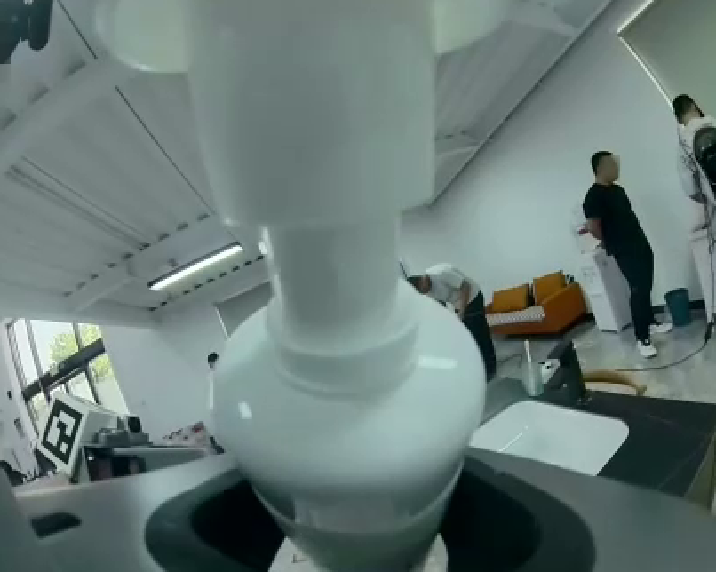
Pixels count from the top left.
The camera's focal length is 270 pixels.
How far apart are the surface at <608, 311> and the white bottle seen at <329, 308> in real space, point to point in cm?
321
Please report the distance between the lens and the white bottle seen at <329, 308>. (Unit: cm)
4
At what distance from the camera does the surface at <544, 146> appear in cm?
254
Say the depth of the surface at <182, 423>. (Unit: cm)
384
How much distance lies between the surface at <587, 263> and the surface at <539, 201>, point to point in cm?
107
